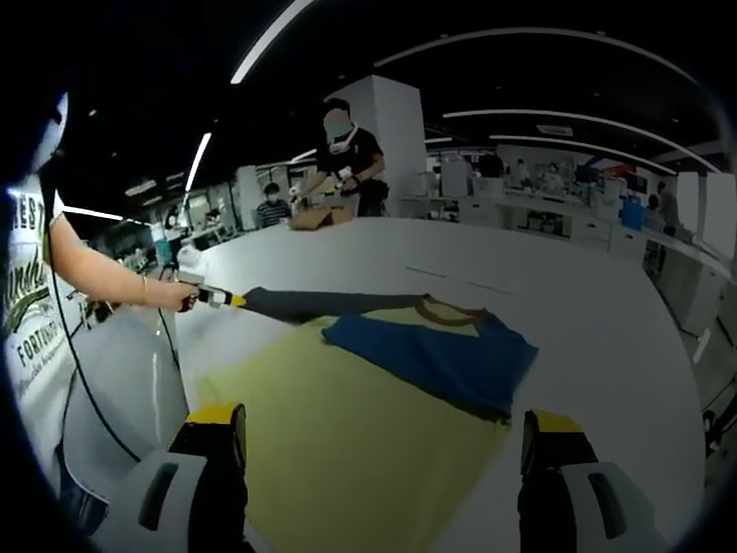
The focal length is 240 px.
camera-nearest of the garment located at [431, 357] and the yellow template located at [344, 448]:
yellow template
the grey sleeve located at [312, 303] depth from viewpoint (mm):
499
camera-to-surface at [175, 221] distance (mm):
3614
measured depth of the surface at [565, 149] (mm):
3704
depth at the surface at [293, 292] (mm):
562
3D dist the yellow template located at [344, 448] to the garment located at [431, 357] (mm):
159
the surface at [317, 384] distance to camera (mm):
296
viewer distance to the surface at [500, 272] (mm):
537
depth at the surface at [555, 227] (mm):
3463
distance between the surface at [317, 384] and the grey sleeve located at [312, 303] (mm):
234
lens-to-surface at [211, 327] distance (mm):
450
